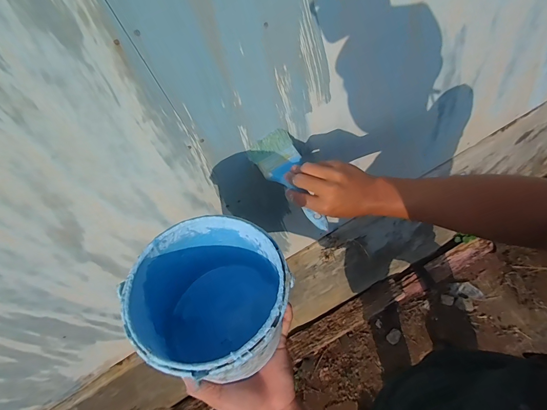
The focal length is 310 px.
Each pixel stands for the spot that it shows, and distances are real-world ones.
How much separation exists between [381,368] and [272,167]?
1.19 meters

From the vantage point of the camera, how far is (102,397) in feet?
2.86

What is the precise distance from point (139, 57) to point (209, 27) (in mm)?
87

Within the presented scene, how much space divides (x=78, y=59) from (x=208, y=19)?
145 mm

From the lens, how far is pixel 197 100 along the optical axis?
0.42 meters

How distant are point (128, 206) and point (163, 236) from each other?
7.72 inches

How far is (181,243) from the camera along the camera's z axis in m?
0.36

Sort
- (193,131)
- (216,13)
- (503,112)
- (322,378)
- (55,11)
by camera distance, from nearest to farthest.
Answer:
(55,11) < (216,13) < (193,131) < (503,112) < (322,378)

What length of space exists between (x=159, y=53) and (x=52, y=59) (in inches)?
4.04

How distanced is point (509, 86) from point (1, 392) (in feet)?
4.53

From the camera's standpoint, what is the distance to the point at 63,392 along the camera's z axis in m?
0.79

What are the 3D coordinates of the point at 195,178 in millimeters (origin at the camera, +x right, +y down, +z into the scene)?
(-126, -44, 511)

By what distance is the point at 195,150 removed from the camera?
47.6cm

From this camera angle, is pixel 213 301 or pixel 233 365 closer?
pixel 233 365

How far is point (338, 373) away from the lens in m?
1.33

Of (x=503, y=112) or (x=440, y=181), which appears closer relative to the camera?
(x=440, y=181)

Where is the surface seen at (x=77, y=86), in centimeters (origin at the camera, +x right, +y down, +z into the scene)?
(-21.2, -12.9, 34.9)

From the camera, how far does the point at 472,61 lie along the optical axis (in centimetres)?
63.9

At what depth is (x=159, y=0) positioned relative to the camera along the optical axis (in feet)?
1.08

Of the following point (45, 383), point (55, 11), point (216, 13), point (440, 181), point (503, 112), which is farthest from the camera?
point (503, 112)

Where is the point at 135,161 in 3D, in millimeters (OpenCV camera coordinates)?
(-191, -60, 443)

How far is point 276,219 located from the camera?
68.8 centimetres

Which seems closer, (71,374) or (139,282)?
(139,282)
